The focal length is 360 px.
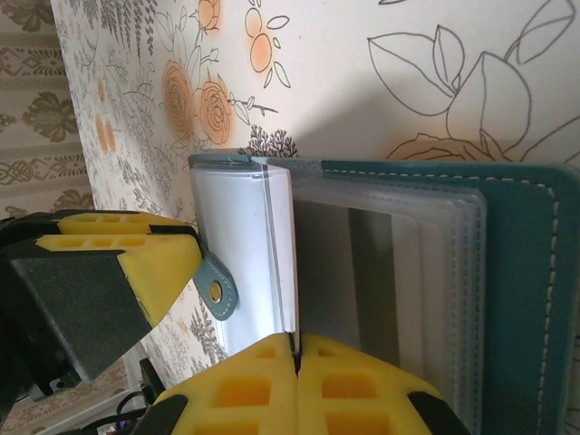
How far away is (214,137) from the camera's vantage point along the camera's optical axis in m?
0.157

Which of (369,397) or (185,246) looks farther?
(185,246)

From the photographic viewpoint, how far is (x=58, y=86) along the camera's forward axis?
0.483m

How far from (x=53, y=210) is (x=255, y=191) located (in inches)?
21.24

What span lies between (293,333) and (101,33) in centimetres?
28.3

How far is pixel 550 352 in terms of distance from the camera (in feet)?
0.197

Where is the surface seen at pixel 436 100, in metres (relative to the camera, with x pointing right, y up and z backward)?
(0.030, 0.024, -0.073)

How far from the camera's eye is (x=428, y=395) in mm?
61

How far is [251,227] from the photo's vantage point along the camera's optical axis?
0.125 m

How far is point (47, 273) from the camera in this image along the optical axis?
127mm

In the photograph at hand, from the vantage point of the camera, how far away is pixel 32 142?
48.6 centimetres

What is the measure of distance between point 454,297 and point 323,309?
4.0 centimetres

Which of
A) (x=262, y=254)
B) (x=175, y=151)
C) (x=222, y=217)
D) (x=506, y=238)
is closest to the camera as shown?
(x=506, y=238)

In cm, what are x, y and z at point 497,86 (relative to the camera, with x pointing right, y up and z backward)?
(3.7, 2.4, -6.3)

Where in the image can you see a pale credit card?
(279, 246)

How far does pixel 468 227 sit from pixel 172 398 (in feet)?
0.198

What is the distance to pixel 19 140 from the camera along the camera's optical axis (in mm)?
477

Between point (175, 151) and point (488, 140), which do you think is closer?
point (488, 140)
